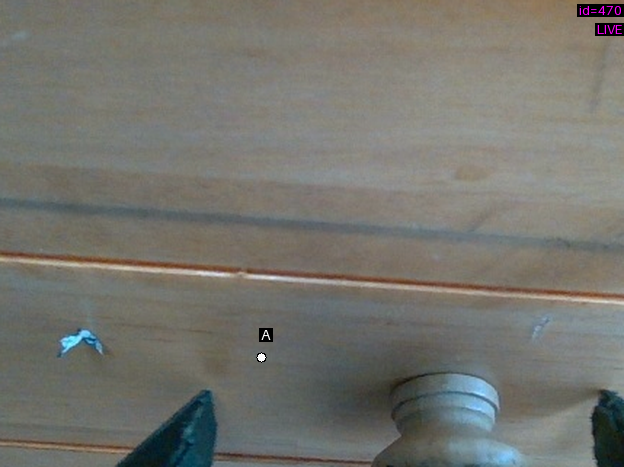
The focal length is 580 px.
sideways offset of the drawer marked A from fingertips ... left: 2 cm
